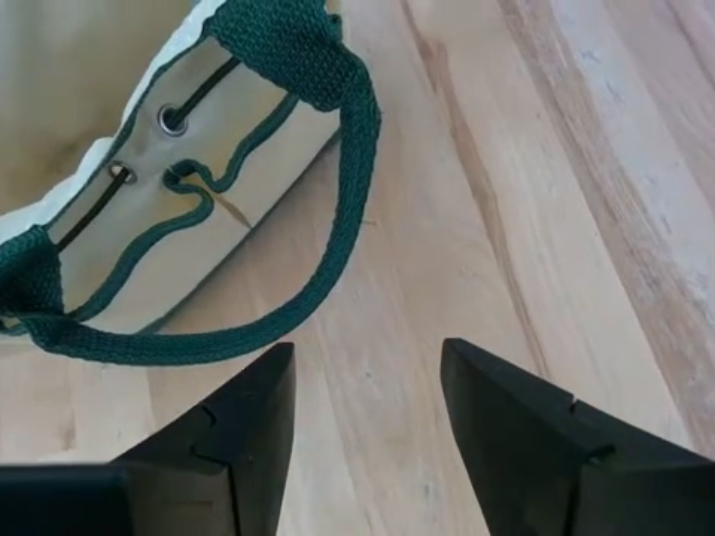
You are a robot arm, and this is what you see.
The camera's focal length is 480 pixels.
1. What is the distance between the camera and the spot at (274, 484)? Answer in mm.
81 millimeters, roughly.
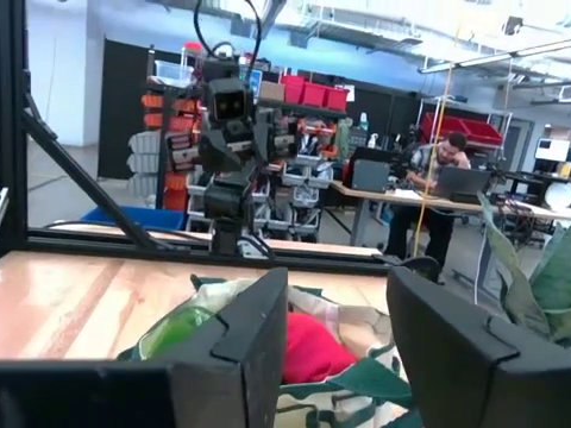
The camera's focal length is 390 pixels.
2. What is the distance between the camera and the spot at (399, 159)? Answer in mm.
2652 millimeters, roughly.
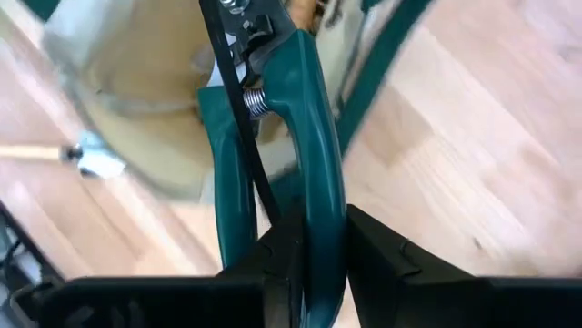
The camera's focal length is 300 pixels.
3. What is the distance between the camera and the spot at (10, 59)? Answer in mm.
334 millimeters, roughly.
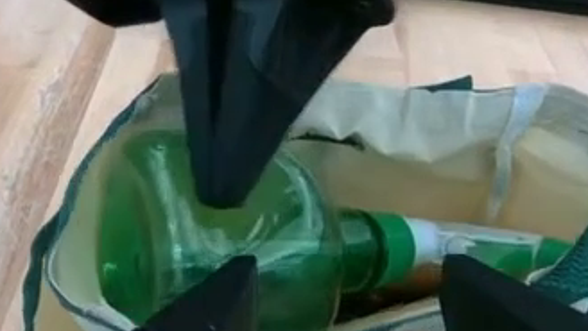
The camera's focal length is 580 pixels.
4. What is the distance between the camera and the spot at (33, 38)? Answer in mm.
447 millimeters, roughly.
